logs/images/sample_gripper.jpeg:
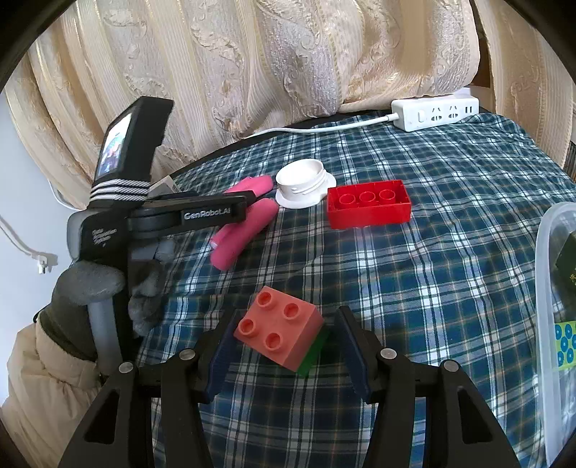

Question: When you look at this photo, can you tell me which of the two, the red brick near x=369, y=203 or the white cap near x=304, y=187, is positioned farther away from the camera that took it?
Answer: white cap

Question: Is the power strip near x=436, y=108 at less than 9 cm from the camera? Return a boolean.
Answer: False

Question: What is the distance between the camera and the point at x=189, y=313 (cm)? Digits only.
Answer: 16.9

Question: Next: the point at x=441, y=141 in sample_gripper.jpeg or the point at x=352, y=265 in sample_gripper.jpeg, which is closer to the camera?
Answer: point at x=352, y=265 in sample_gripper.jpeg

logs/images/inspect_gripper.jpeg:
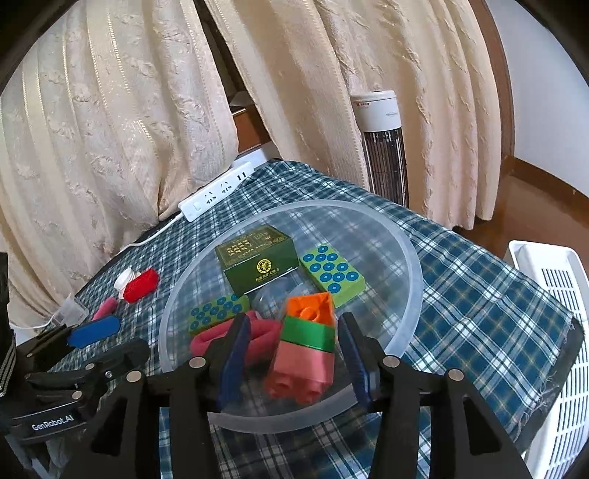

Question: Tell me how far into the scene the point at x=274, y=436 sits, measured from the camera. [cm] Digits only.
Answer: 11.2

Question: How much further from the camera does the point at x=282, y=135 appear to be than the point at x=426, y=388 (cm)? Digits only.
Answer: 43.9

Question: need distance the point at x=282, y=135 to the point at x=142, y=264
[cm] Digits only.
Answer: 43.2

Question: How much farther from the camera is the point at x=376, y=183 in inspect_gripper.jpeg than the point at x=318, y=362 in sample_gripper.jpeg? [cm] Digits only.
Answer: 44.3

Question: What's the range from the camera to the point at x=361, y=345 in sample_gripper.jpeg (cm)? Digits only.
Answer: 8.1

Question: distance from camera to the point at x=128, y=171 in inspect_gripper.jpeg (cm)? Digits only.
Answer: 36.1

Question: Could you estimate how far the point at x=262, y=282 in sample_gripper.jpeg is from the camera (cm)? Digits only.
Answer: 16.5

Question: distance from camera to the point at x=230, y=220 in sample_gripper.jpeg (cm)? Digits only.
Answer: 15.7

